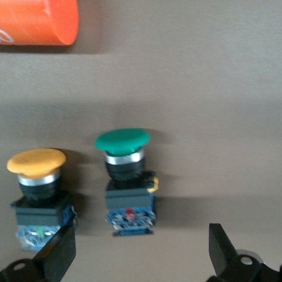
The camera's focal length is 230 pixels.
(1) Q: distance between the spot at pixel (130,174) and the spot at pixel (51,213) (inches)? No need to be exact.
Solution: Close to 3 inches.
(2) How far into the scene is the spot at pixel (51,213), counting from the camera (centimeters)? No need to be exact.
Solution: I'd estimate 18 centimeters.
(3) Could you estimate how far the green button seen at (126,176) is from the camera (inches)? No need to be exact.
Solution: The camera is 6 inches from the green button seen at (126,176).
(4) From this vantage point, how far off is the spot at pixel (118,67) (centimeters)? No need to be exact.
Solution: About 17 centimeters from the camera.
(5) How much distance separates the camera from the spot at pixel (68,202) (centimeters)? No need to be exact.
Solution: Depth: 19 centimeters.
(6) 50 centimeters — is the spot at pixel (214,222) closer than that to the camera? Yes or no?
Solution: yes
